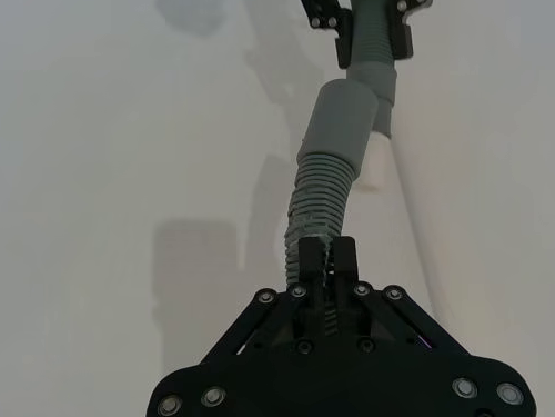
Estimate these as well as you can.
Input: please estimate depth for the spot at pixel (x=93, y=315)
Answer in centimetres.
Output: 25.0
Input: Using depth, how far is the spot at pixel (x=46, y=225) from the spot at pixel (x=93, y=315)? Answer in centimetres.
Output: 6.2
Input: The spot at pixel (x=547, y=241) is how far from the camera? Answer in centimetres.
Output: 37.0
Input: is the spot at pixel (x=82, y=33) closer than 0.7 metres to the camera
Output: yes
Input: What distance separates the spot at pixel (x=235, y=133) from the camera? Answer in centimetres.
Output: 33.2
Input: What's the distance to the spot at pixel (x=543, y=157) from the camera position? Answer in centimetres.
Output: 38.9
